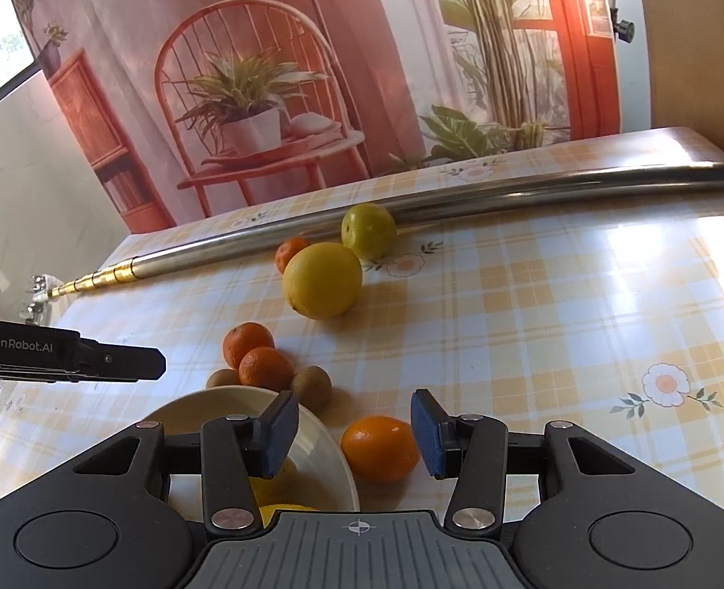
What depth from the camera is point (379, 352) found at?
272 millimetres

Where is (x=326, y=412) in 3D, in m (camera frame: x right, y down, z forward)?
(-0.022, 0.073, 0.246)

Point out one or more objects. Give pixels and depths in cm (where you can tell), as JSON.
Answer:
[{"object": "cream bowl", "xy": [219, 405], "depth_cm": 24.7}, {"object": "orange", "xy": [379, 448], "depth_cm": 18.3}, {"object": "yellow fruit", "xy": [271, 514]}]

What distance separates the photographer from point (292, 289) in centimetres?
28.8

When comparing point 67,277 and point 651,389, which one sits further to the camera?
point 67,277

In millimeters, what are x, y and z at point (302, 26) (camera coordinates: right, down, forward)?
(-103, -477, 613)

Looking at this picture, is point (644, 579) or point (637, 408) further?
point (637, 408)

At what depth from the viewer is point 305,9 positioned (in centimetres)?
58.7

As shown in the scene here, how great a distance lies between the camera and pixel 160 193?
918 mm

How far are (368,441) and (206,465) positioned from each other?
0.13 metres

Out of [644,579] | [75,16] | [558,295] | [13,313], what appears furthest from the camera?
[13,313]

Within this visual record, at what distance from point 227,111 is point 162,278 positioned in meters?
0.46

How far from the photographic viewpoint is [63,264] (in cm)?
113.2

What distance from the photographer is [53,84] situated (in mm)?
724

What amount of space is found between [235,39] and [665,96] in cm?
73.2

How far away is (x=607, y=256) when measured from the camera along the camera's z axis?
0.874 feet

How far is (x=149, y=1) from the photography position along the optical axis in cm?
58.3

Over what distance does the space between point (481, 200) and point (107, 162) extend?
3.161 feet
